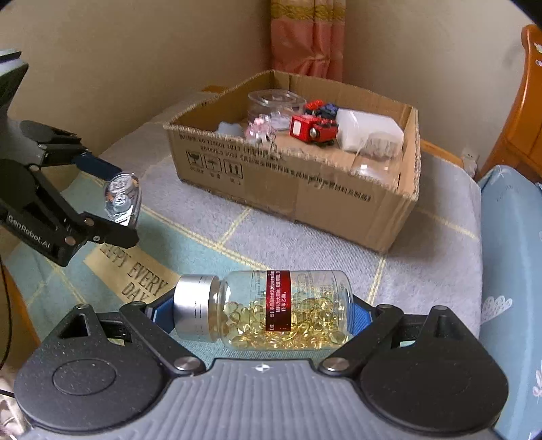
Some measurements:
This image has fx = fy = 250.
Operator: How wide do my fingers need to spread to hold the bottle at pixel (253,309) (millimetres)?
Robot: About 38 mm.
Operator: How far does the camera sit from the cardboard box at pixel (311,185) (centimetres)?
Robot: The depth is 20.8 cm.
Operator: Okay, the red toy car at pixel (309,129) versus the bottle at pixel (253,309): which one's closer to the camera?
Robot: The bottle is nearer the lens.
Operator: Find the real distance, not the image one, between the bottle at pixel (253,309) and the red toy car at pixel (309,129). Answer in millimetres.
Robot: I get 258 mm.
